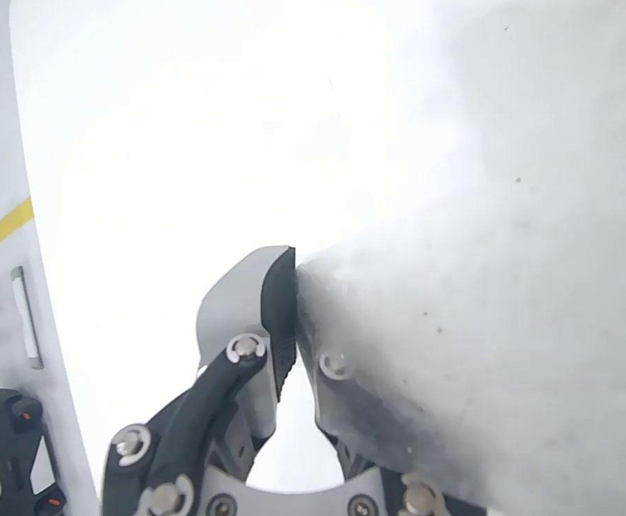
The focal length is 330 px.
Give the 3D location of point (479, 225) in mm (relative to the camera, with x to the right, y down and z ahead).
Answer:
(66, -13, 134)

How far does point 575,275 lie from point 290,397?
138 millimetres

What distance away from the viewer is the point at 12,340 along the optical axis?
58.30 inches

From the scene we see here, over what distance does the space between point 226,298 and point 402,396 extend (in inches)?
3.66

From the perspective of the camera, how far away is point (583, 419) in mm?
121

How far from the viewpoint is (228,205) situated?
184 mm

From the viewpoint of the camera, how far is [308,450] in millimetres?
170

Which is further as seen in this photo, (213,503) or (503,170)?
(503,170)

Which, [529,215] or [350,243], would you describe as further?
[350,243]

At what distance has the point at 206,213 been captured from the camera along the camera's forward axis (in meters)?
0.191

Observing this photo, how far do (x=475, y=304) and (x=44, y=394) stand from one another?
6.175 feet

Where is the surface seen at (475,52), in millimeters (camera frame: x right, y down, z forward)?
(64, -81, 133)

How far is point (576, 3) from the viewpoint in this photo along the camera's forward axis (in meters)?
0.118

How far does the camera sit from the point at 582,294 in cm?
12.1

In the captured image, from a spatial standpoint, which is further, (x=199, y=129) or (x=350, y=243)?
(x=199, y=129)

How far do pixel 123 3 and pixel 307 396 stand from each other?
11.02 inches

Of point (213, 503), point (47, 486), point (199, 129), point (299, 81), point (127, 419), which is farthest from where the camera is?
point (47, 486)

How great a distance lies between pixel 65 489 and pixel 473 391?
2016mm

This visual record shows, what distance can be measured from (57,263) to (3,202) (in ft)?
5.750

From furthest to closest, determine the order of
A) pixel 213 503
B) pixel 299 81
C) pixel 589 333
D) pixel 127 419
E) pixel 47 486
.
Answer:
1. pixel 47 486
2. pixel 127 419
3. pixel 299 81
4. pixel 589 333
5. pixel 213 503

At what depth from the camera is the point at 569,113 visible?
0.121 metres

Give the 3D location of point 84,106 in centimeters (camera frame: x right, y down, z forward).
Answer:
(-17.0, -11.3, 23.7)

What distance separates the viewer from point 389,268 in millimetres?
149
